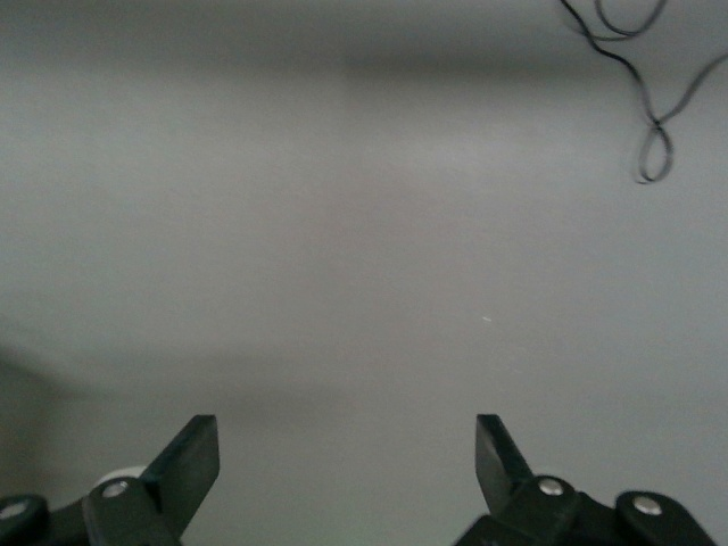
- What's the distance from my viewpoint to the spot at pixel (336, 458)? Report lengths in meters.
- approximately 0.623 meters
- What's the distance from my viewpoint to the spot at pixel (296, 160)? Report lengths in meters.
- approximately 0.569 meters
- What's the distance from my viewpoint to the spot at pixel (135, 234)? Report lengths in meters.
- approximately 0.582 meters
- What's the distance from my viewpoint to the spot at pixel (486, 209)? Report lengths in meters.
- approximately 0.578 meters
